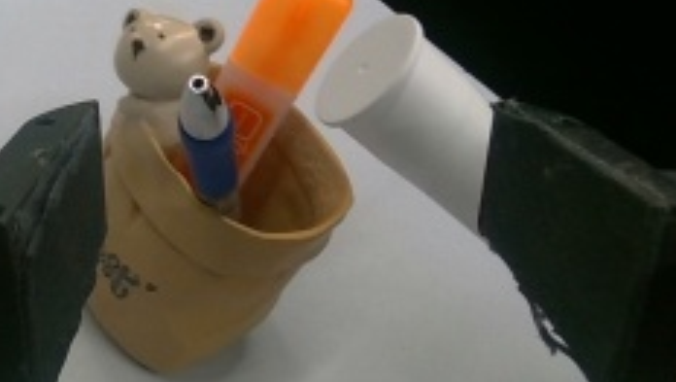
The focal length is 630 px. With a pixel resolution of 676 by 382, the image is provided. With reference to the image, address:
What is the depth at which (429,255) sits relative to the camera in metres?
0.340

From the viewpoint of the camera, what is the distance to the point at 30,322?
0.069 metres

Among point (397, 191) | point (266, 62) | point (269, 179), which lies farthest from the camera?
point (397, 191)

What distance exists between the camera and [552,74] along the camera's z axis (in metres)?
1.118

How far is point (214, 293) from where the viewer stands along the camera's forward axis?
7.28 inches

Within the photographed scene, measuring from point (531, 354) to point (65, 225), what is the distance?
11.08 inches

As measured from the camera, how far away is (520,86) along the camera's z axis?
3.744ft

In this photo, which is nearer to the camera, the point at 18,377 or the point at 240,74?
the point at 18,377

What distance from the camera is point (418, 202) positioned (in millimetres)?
368

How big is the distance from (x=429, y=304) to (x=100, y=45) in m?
0.212

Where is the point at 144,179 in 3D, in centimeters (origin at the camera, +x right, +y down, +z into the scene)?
(-5.5, -0.3, 17.3)

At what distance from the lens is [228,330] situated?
0.205 meters

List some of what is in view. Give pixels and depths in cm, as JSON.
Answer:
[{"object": "blue pen", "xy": [205, 144], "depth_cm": 12.8}, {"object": "cup", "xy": [196, 281], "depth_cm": 18.1}]

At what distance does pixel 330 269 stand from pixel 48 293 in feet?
0.728

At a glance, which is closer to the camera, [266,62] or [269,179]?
[266,62]

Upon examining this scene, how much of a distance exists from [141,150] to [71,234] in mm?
94

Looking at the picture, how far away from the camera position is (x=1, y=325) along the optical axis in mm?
68

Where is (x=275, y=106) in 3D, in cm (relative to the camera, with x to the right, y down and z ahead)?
(-2.1, -2.8, 20.4)
